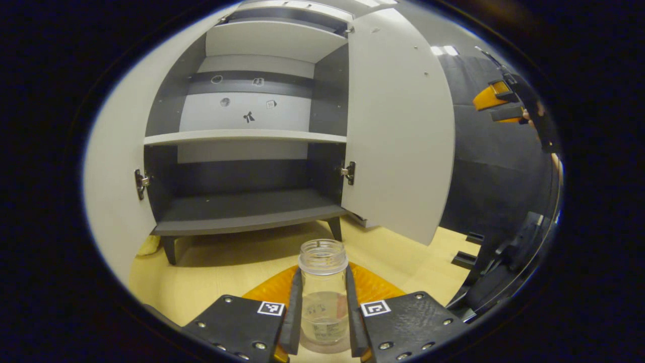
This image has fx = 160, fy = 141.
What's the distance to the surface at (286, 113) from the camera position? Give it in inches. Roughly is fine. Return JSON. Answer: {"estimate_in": 22}
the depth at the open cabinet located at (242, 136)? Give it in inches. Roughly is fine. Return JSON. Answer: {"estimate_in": 10}
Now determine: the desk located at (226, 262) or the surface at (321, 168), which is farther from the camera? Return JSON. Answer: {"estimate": "surface at (321, 168)"}
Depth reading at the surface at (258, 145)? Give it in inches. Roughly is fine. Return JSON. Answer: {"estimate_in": 21}
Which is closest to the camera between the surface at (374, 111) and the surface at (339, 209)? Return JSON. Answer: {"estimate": "surface at (374, 111)"}
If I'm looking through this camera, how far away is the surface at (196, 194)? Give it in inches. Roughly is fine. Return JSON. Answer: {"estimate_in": 17}
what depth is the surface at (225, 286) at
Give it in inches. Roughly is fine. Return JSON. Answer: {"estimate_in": 10}
